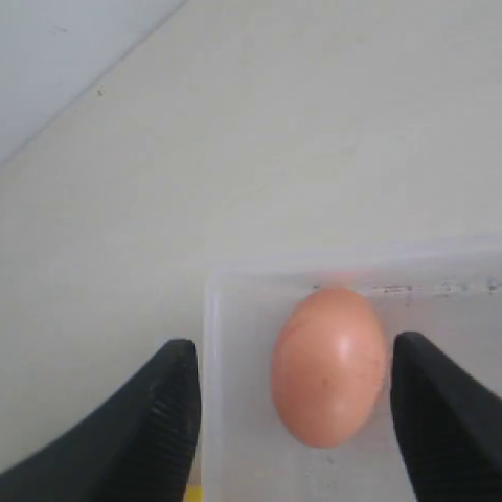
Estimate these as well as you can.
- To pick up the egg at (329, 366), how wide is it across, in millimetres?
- 45 millimetres
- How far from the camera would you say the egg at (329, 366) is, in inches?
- 7 inches
